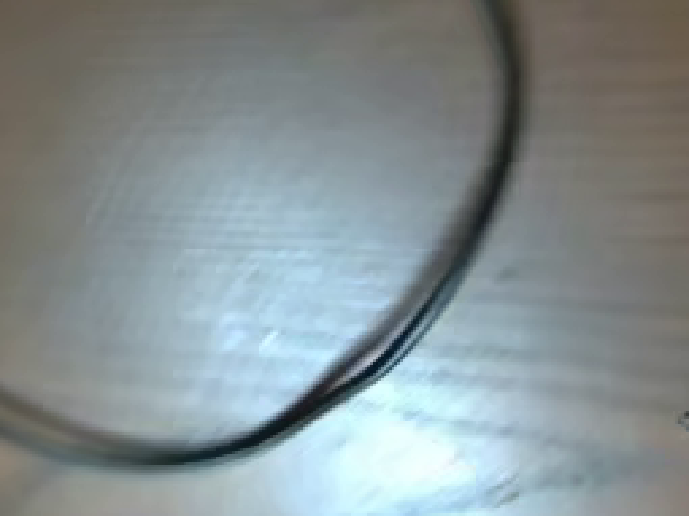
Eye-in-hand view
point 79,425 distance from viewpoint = 25.4 cm
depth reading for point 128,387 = 24.7 cm
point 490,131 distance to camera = 20.7 cm
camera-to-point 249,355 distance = 23.8 cm
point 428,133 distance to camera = 20.9 cm
